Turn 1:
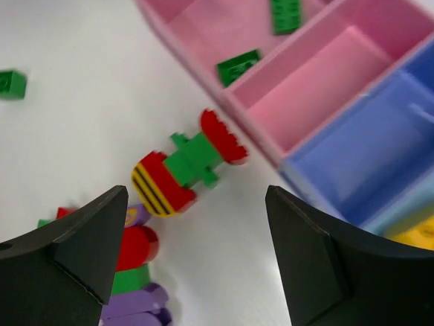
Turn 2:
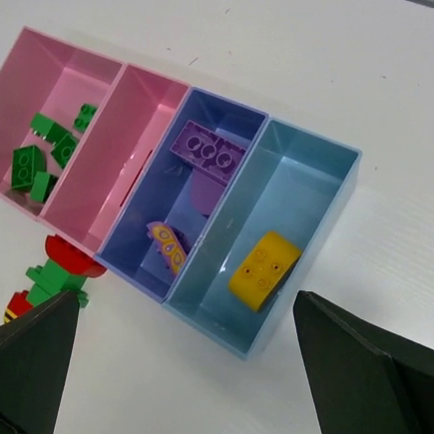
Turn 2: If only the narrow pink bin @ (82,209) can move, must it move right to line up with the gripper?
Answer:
yes
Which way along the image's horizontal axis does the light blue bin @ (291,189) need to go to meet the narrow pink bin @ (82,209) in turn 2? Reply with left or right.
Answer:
left
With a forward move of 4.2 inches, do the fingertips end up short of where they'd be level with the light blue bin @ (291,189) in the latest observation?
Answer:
yes
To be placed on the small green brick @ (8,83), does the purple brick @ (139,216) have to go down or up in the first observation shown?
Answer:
up
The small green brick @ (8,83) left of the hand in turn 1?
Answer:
yes
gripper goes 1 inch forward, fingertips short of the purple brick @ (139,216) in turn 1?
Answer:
yes
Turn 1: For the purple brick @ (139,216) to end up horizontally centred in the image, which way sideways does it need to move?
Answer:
right
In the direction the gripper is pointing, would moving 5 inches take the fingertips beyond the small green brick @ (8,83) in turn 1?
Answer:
no
